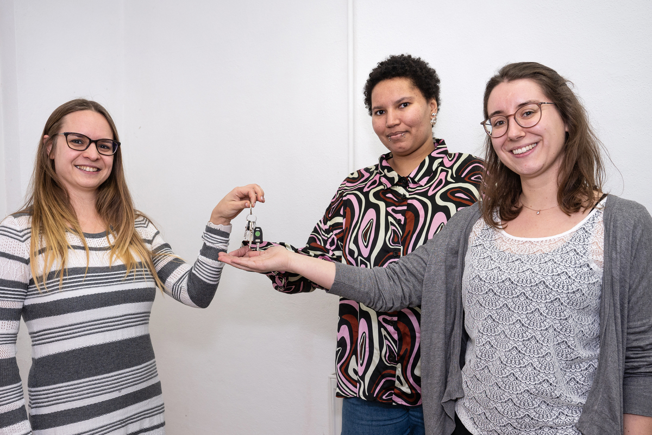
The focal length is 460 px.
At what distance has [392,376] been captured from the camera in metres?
1.57

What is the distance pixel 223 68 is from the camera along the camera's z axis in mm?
2590

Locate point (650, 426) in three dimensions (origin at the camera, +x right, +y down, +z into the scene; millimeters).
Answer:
(734, 473, 1032)

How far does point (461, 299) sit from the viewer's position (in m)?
1.32

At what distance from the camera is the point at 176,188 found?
108 inches

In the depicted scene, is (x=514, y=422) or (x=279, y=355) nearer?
(x=514, y=422)

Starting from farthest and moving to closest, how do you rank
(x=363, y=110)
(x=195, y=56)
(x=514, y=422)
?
(x=195, y=56) > (x=363, y=110) > (x=514, y=422)

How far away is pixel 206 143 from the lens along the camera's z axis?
8.70 feet

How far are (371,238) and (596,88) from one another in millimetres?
1134

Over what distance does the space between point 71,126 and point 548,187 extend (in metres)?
1.49

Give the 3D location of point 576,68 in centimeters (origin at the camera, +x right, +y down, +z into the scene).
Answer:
(104, -62, 189)

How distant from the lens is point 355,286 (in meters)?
1.41

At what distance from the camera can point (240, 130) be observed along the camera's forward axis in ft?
8.38

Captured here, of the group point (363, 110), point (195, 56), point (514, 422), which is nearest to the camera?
point (514, 422)

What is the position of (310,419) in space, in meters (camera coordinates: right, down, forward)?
(-0.08, 1.06, 2.40)

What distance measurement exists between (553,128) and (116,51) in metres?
2.64

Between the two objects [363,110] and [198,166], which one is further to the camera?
[198,166]

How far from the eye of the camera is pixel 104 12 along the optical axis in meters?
2.76

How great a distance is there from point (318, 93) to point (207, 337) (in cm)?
152

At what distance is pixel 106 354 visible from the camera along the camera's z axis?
1.41 m

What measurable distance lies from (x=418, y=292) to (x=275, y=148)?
52.2 inches

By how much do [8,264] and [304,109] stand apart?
1518mm
